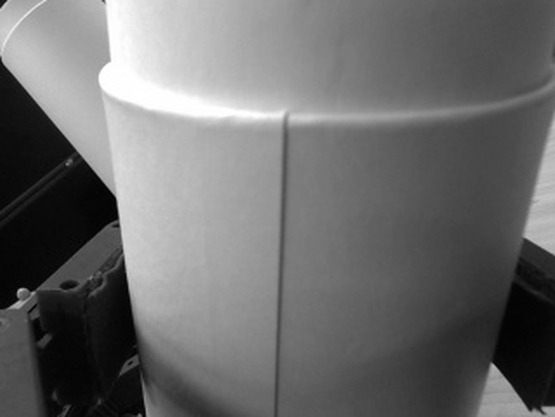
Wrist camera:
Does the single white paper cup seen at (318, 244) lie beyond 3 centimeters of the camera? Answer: Yes
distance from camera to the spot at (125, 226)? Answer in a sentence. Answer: The spot at (125, 226) appears at a camera distance of 6.3 centimeters.
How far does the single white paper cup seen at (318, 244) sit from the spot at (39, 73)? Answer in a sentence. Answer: The direct distance between the spot at (39, 73) and the single white paper cup seen at (318, 244) works out to 20.7 centimeters.
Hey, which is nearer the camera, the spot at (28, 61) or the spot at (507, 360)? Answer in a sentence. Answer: Of the spot at (28, 61) and the spot at (507, 360), the lower depth value goes to the spot at (507, 360).
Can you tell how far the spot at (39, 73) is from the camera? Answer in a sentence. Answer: From the viewpoint of this photo, the spot at (39, 73) is 19.2 centimeters away.
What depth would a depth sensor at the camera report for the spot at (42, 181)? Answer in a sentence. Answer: From the lens, the spot at (42, 181) is about 121.2 centimeters away.
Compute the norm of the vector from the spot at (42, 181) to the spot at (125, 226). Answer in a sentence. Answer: The spot at (42, 181) and the spot at (125, 226) are 137.4 centimeters apart.
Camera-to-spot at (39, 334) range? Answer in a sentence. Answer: The camera sees the spot at (39, 334) at a depth of 6.7 centimeters.
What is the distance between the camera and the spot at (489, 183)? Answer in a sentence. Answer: The spot at (489, 183) has a depth from the camera of 5.0 centimeters.
